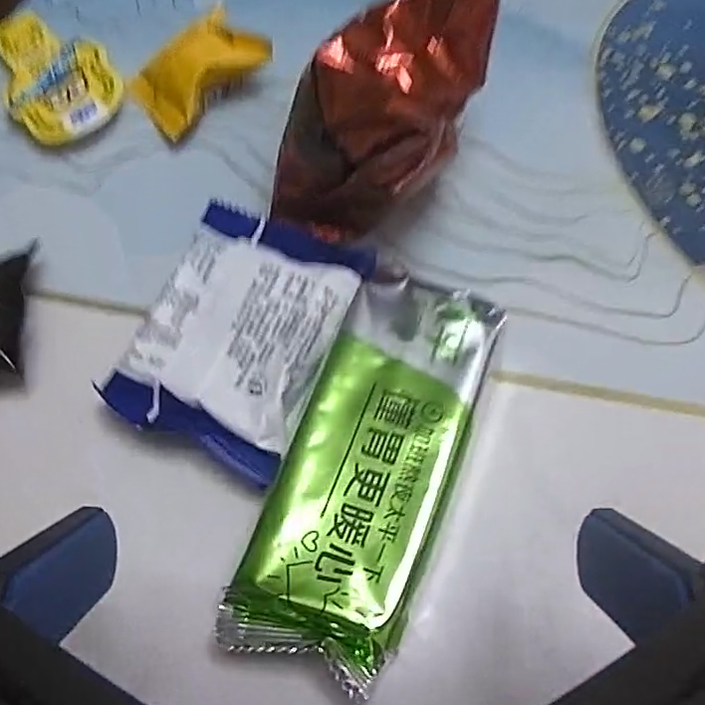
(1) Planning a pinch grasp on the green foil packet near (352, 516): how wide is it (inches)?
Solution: Around 1.7 inches
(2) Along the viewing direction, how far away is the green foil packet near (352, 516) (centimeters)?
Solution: Around 18.9 centimeters
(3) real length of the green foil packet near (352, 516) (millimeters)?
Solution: Around 110 millimeters
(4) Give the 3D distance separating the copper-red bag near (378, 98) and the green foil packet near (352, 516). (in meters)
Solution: Around 0.116 meters
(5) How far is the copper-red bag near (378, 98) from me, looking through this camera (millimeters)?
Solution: Around 204 millimeters
